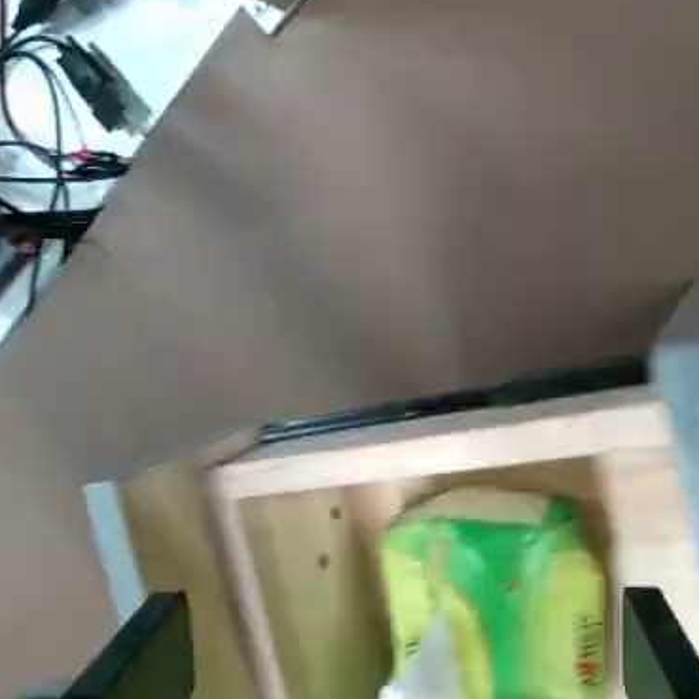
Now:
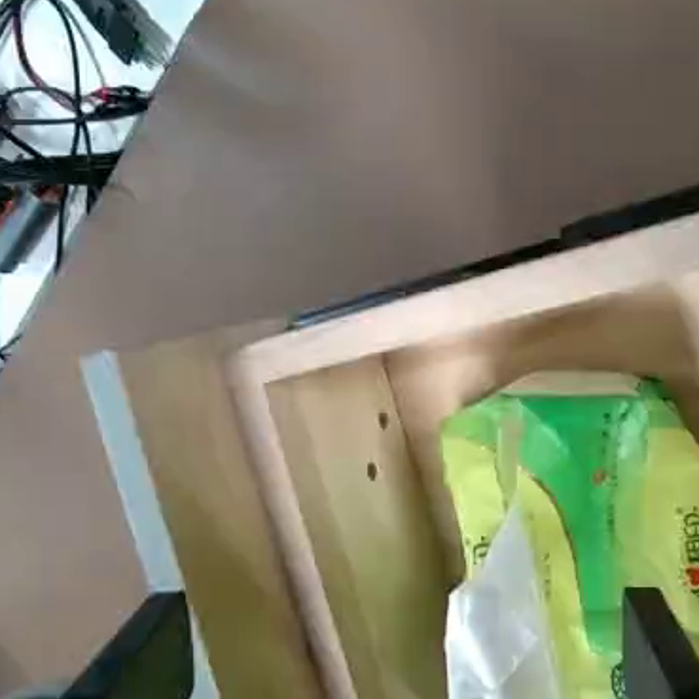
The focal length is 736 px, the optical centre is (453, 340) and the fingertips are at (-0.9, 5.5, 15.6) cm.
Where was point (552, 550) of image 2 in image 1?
[469, 647]
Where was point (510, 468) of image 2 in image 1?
[438, 580]
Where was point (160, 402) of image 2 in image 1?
[150, 519]
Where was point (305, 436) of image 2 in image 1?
[269, 538]
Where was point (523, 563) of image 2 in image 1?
[445, 658]
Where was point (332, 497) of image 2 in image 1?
[288, 592]
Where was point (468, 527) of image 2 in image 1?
[401, 627]
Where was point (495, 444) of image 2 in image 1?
[427, 559]
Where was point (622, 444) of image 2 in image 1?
[530, 563]
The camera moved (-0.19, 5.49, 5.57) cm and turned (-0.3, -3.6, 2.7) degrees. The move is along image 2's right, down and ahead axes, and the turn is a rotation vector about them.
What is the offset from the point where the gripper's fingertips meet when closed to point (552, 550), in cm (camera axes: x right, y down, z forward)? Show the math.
Match in image 1: (469, 647)
Lens distortion: small
With the camera's turn undone = (469, 647) rotated by (0.3, 3.6, -2.7) degrees = (530, 642)
Shift in y = 642 - 550 = 92 px
Pixels from centre = 642 - 340 = 302 px
Depth = (focal length * move down - pixels from centre * move ahead) / shift = (736 * 5.49 - 302 * 5.57) / 92 = (4040.64 - 1682.14) / 92 = 2358.5 / 92 = 25.6 cm
Right of the camera = (x - centre x) * depth / focal length = (552 - 453) * 25.6 / 736 = 3.4 cm
Down from the camera = (y - centre y) * depth / focal length = (550 - 340) * 25.6 / 736 = 7.3 cm
Offset = (right, down, depth) - fingertips = (3.4, 7.3, 25.6) - (-0.9, 5.5, 15.6) = (4.3, 1.8, 10.0) cm
Between the fingers? no
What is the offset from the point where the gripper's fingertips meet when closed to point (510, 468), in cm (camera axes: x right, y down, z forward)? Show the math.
Match in image 1: (438, 580)
Lens distortion: small
With the camera's turn undone = (438, 580) rotated by (0.3, 3.6, -2.7) degrees = (495, 575)
Shift in y = 575 - 468 = 107 px
Pixels from centre = 575 - 340 = 235 px
Depth = (focal length * move down - pixels from centre * move ahead) / shift = (736 * 5.49 - 235 * 5.57) / 107 = (4040.64 - 1308.95) / 107 = 2731.69 / 107 = 25.5 cm
Right of the camera = (x - centre x) * depth / focal length = (510 - 453) * 25.5 / 736 = 2.0 cm
Down from the camera = (y - centre y) * depth / focal length = (468 - 340) * 25.5 / 736 = 4.4 cm
Offset = (right, down, depth) - fingertips = (2.0, 4.4, 25.5) - (-0.9, 5.5, 15.6) = (2.9, -1.1, 9.9) cm
Between the fingers? no
